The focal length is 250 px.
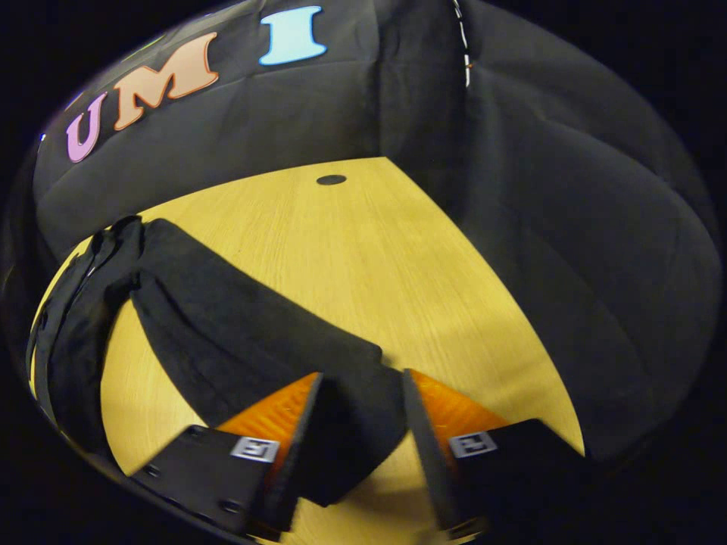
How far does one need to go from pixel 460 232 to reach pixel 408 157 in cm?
44.3

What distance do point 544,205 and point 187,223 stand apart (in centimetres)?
81.9

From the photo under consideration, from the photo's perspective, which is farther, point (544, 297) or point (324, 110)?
point (544, 297)

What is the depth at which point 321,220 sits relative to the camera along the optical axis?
335 mm

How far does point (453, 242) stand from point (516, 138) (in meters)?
0.511

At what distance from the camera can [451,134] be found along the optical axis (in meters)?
0.581

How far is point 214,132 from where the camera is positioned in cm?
46.6

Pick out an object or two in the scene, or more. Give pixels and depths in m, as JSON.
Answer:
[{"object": "wooden table", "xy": [361, 257], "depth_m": 0.265}]

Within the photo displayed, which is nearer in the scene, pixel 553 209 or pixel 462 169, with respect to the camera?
pixel 553 209

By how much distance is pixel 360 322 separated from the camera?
0.198 metres

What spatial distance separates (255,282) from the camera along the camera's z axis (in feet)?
0.778

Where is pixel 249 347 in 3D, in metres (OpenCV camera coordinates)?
(-0.091, 0.066, 0.176)

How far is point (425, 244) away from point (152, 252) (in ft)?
1.366

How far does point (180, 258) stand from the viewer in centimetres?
27.6

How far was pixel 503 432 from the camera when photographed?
2.37 inches

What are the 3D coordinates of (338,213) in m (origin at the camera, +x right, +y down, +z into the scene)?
(-0.035, -0.096, 0.348)

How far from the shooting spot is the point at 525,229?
589mm
